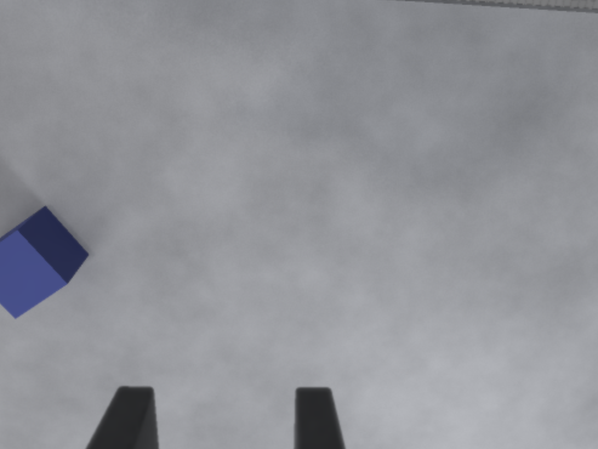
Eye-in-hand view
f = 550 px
- What is the true 3D distance from point (597,356) to the cube seen at (28,262)? A rough figure will do.
- 37 cm.
- How much distance separates the camera from the cube seen at (28,262)? A rough figure will do.
- 30 cm.
- Work out how far point (296,45) is from the camera's viewpoint. A rough figure will do.
- 30 cm.
- If you stretched a string from point (119,286) straight to point (119,328), how long would it be? A rough figure will do.
- 3 cm.
